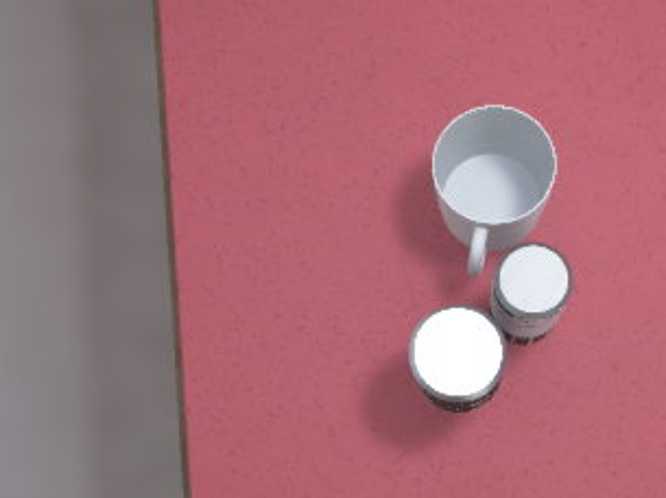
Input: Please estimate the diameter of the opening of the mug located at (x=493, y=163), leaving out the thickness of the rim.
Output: around 8.6 centimetres
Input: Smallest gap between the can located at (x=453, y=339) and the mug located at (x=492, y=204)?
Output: around 3.4 centimetres
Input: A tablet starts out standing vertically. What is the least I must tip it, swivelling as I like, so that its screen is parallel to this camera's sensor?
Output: around 75 degrees
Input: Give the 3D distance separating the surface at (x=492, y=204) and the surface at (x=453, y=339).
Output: around 17.2 centimetres
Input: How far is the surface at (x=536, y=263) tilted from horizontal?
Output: around 0 degrees
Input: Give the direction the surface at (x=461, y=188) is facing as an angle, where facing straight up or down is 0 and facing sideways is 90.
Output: around 0 degrees
